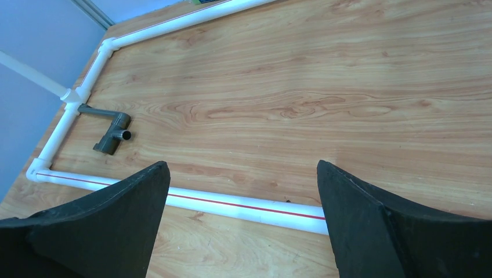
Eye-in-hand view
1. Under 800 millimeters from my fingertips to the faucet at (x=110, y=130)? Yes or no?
Yes
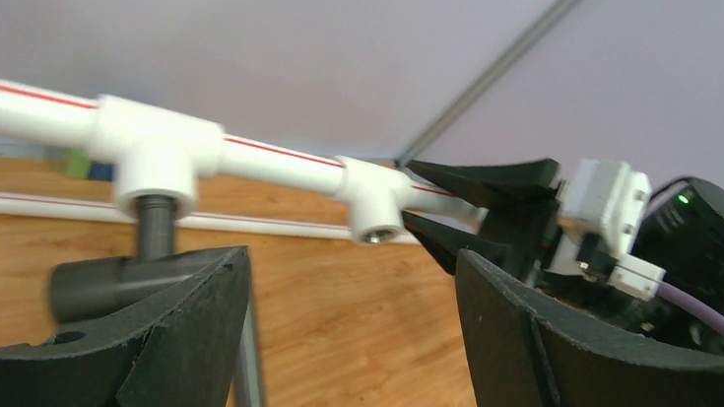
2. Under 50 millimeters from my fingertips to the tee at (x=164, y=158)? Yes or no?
No
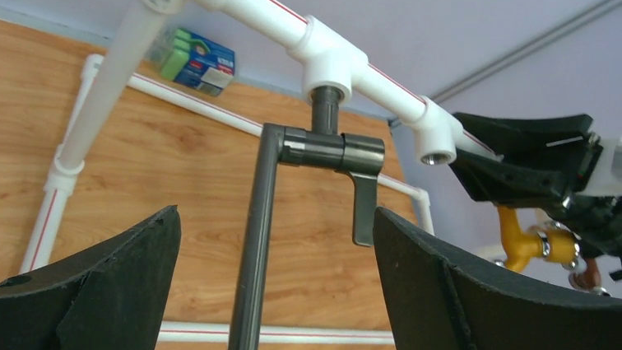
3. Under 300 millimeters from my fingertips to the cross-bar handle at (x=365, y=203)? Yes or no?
Yes
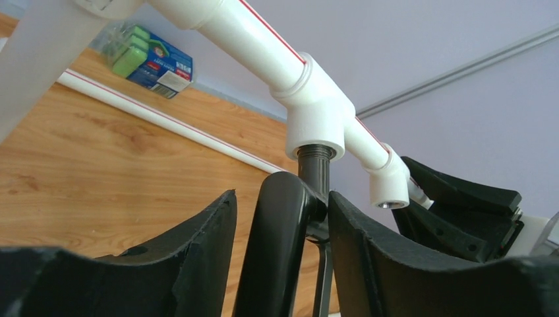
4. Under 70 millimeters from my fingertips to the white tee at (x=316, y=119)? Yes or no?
Yes
